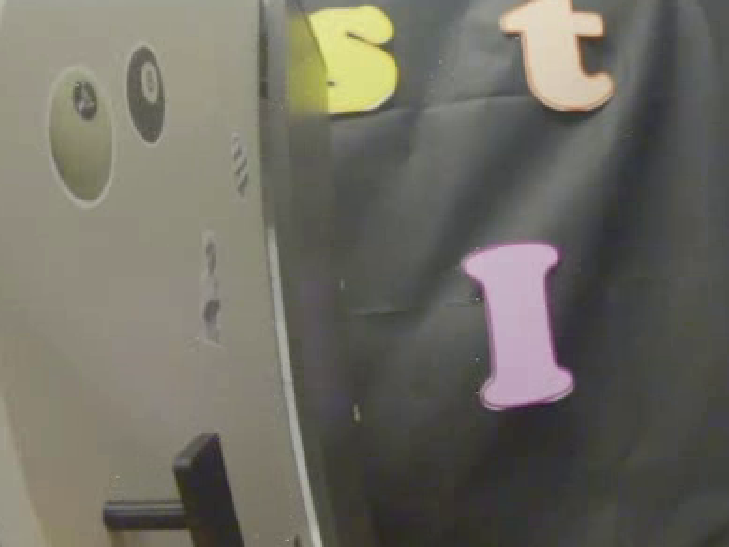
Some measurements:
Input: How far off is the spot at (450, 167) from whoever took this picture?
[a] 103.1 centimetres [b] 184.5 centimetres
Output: a
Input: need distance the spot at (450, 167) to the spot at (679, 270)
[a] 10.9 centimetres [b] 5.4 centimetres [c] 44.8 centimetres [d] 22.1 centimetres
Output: c
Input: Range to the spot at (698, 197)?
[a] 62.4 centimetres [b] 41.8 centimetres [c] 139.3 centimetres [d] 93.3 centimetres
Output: d
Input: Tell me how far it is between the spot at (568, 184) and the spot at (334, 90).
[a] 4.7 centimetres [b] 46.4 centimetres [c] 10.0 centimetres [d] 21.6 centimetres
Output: b
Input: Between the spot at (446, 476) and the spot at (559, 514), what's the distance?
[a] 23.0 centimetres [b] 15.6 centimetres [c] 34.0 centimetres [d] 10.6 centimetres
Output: a
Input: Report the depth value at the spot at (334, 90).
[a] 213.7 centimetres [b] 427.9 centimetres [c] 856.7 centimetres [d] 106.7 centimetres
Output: d
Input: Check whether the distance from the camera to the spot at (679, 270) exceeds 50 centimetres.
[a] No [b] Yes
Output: b
